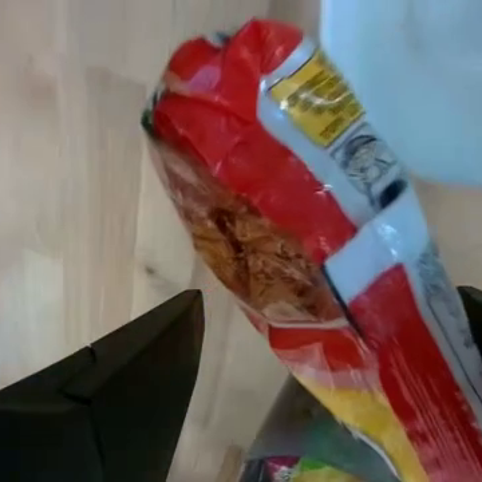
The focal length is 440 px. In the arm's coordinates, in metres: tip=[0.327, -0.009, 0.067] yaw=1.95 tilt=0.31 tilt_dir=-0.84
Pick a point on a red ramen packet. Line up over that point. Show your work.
Red ramen packet: at (293, 196)
Where the gripper would land: (338, 311)
Error right in the picture ≈ -0.003 m
Error up in the picture ≈ 0.040 m
Picture right, in the arm's axes = (cos(yaw), sin(yaw)) = (cos(1.95), sin(1.95)) = (-0.370, 0.929)
Picture up, in the arm's axes = (-sin(yaw), cos(yaw)) = (-0.929, -0.370)
Move = error right × picture right + error up × picture up = -0.003 × (-0.370, 0.929) + 0.040 × (-0.929, -0.370) = (-0.036, -0.018) m
Goal = tip + move = (0.327, -0.009) + (-0.036, -0.018) = (0.291, -0.027) m
Length of the move = √((-0.036)² + (-0.018)²) = 0.040 m
Lined up to begin with (within 0.02 m)? 0.040 ≥ 0.02, so no
